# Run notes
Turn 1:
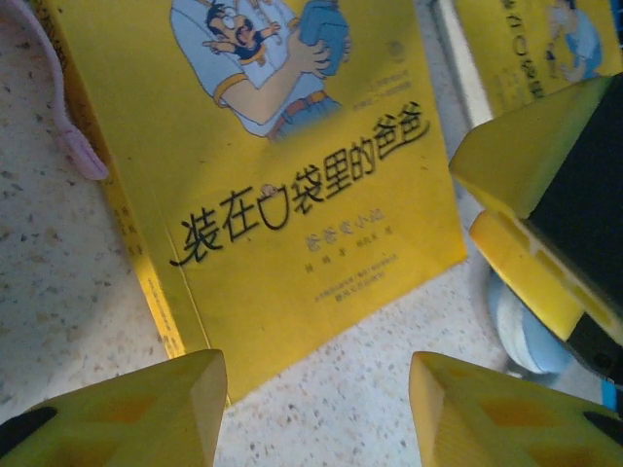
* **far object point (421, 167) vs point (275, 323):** point (421, 167)
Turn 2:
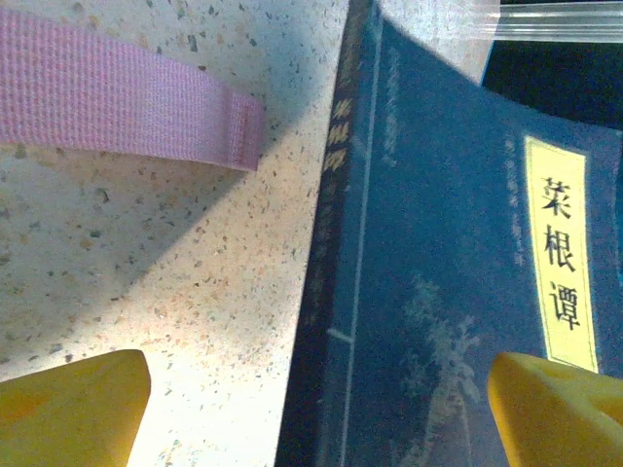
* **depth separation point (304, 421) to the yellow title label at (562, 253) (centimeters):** 7.7
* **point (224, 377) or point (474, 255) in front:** point (474, 255)
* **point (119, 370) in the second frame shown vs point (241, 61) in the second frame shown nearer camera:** point (119, 370) in the second frame shown
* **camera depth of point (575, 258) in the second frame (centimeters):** 14.7
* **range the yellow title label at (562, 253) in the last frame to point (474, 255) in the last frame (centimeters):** 5.4
